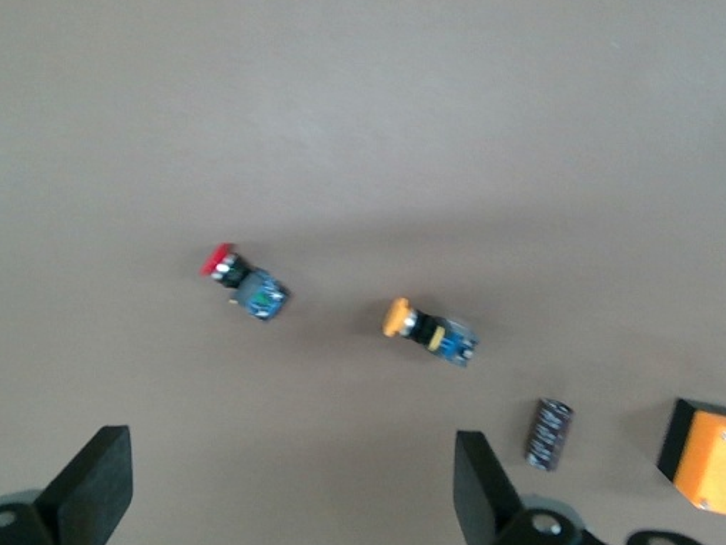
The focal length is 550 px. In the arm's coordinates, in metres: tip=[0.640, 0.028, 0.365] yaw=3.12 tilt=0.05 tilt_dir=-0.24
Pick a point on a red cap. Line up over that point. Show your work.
Red cap: pixel (224, 248)
Where the gripper would land: (338, 265)
Error right in the picture ≈ -0.104 m
Error up in the picture ≈ 0.019 m
Picture right, in the arm's axes = (cos(yaw), sin(yaw)) = (cos(3.12), sin(3.12)) = (-1.000, 0.022)
Picture up, in the arm's axes = (-sin(yaw), cos(yaw)) = (-0.022, -1.000)
Move = error right × picture right + error up × picture up = -0.104 × (-1.000, 0.022) + 0.019 × (-0.022, -1.000) = (0.104, -0.021) m
Goal = tip + move = (0.640, 0.028) + (0.104, -0.021) = (0.744, 0.007) m
Distance to move = √(0.104² + (-0.021)²) = 0.106 m
Lined up to begin with (within 0.02 m)? 0.106 ≥ 0.02, so no
